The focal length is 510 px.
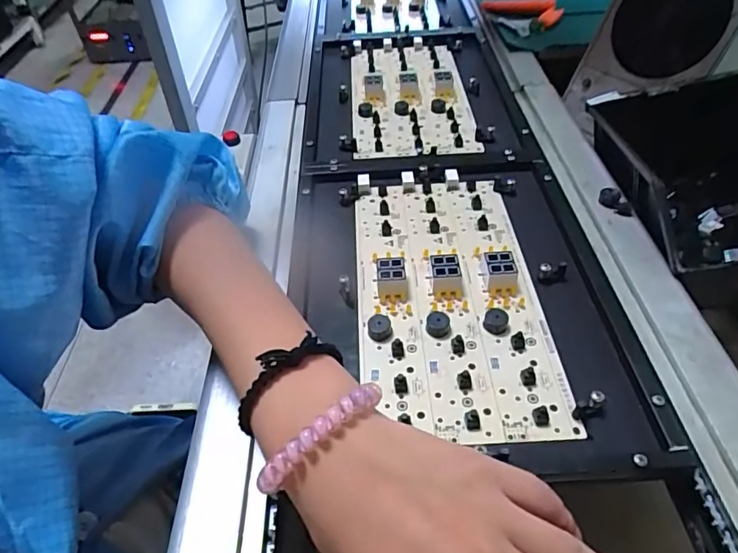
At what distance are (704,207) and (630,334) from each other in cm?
25.7

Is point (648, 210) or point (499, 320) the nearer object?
point (499, 320)

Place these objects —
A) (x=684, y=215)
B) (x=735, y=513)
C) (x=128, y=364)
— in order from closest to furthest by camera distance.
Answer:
(x=735, y=513)
(x=684, y=215)
(x=128, y=364)

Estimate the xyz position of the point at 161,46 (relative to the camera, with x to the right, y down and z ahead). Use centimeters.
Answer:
(-37.6, -41.8, 93.2)

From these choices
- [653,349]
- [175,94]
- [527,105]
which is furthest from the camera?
[175,94]

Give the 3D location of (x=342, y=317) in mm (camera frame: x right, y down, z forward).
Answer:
(-19, 30, 377)

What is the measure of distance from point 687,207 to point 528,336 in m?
0.289

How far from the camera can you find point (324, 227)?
0.462 m

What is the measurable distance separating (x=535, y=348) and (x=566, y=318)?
1.41 inches

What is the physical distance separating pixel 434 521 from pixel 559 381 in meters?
0.158

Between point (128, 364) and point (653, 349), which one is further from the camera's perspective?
point (128, 364)

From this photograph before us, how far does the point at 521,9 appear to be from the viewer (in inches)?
29.91

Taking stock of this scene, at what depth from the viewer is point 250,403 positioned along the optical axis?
234 mm

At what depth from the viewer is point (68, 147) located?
252 mm

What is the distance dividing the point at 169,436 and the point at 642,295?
0.427m

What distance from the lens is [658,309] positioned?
35.4cm

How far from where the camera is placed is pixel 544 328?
35.9 centimetres

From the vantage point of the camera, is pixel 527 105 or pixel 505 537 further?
pixel 527 105

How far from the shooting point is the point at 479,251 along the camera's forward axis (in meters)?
0.412

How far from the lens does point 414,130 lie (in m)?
0.553

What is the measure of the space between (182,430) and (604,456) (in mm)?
386

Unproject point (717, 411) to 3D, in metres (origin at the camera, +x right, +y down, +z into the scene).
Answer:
(0.201, 0.078, 0.296)

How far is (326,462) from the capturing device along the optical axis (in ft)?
0.708
